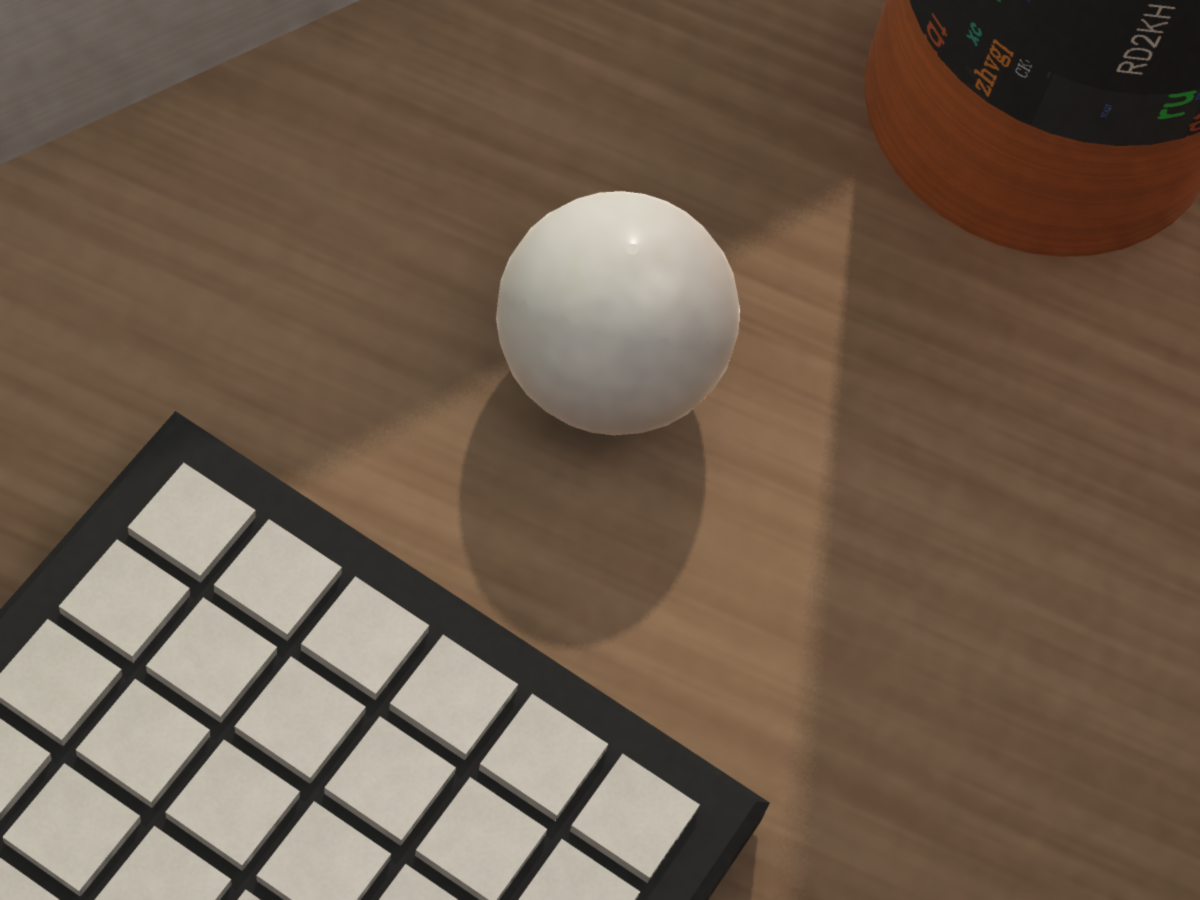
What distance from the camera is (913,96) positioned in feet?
1.662

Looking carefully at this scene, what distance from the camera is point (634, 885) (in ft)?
1.426

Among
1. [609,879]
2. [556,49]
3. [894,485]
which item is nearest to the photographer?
[609,879]

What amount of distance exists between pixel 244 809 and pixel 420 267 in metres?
0.124

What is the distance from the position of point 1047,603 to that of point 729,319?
83 millimetres

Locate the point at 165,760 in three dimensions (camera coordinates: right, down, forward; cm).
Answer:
(-7.4, 5.3, 43.3)

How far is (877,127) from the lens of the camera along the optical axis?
0.528m

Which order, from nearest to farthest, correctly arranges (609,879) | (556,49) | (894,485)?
(609,879) < (894,485) < (556,49)

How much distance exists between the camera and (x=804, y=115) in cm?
53.1

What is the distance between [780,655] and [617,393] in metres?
0.058

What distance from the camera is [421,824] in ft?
1.429

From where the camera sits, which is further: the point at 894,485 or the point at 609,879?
the point at 894,485

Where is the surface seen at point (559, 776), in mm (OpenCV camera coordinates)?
(-7, 56, 439)

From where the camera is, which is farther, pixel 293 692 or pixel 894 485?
pixel 894 485

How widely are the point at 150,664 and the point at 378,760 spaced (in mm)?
43

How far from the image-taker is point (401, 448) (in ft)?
1.589

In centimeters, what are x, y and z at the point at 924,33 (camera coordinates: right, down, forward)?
(6.3, -8.0, 49.3)

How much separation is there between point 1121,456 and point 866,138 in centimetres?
8.6

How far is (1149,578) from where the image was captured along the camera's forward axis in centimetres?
48.9

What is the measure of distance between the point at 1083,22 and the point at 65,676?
21.3cm

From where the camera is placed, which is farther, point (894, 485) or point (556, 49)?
point (556, 49)

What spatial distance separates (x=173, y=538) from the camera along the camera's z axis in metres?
0.452

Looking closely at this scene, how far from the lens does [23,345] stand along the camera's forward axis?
0.486 m
